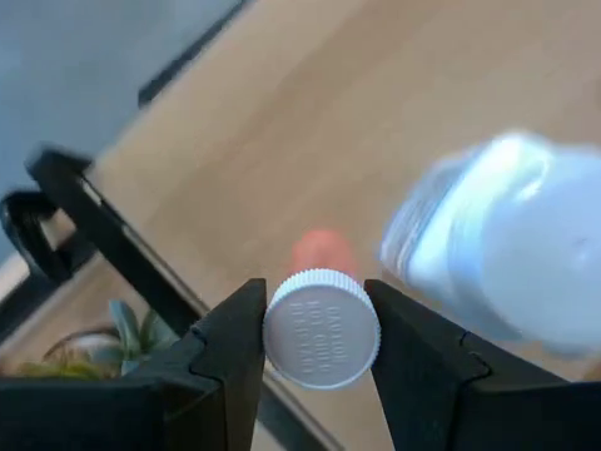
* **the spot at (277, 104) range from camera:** 0.160 metres
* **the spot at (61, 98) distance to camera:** 1.190 metres
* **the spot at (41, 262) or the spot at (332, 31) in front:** the spot at (332, 31)
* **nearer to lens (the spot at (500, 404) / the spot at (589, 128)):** the spot at (500, 404)
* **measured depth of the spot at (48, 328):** 0.295 metres
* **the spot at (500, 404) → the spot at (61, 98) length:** 1.421 metres
